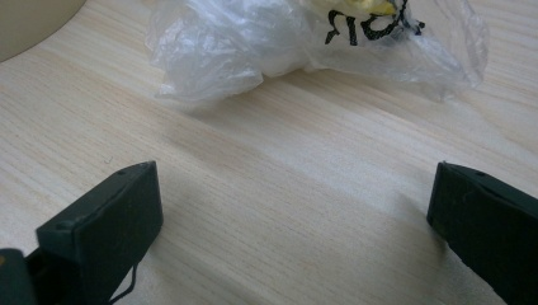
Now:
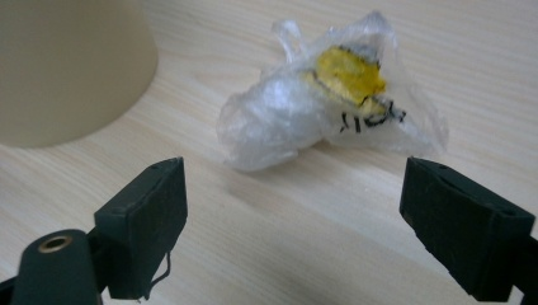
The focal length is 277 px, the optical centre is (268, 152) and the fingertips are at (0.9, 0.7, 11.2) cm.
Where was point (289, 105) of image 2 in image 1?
out of view
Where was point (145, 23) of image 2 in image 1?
out of view
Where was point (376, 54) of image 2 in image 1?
out of view
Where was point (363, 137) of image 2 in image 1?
[360, 56]
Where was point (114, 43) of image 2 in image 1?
out of view
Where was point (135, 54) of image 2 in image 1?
out of view
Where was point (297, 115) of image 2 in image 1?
[257, 7]
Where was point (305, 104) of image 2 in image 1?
out of view
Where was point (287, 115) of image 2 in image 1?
[240, 6]
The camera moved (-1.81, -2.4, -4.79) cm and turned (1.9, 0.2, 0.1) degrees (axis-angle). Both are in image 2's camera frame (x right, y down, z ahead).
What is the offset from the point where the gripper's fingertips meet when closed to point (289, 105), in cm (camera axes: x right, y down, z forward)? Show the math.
Same point in image 1: out of view, so can't triangulate
Estimated depth ≈ 13.6 cm
Right of the camera = (x − centre x) × depth / focal length = (289 − 268) × 13.6 / 277 = 1.0 cm
Down from the camera = (y − centre y) × depth / focal length = (105 − 152) × 13.6 / 277 = -2.3 cm
From the fingertips = (right, down, depth) − fingertips = (1.0, -2.3, 13.6) − (0.9, 0.7, 11.2) = (0.1, -3.0, 2.4) cm
Is that point where the fingertips would close? no
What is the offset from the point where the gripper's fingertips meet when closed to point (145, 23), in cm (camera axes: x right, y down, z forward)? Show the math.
Same point in image 1: out of view, so can't triangulate
Estimated depth ≈ 19.1 cm
Right of the camera ≈ -8.6 cm
Down from the camera ≈ -9.0 cm
From the fingertips = (right, down, depth) − fingertips = (-8.6, -9.0, 19.1) − (0.9, 0.7, 11.2) = (-9.5, -9.7, 7.9) cm
Is that point where the fingertips would close? no
